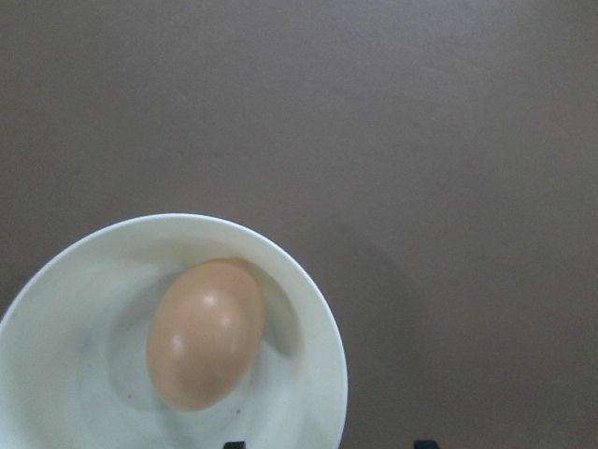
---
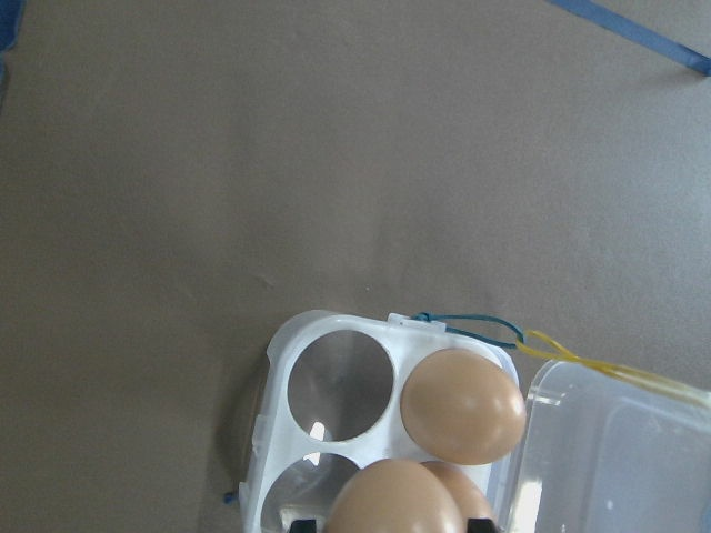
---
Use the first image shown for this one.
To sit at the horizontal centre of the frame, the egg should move right.
